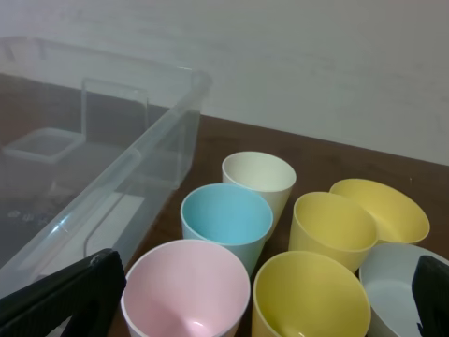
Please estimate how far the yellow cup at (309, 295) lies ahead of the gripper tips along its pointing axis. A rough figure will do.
10 cm.
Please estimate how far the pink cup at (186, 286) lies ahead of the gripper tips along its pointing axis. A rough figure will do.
10 cm.
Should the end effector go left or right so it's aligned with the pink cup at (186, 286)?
Left.
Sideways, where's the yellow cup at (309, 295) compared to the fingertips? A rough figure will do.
Right: 4 cm.
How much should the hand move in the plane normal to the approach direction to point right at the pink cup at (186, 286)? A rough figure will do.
Left: 6 cm and down: 11 cm.
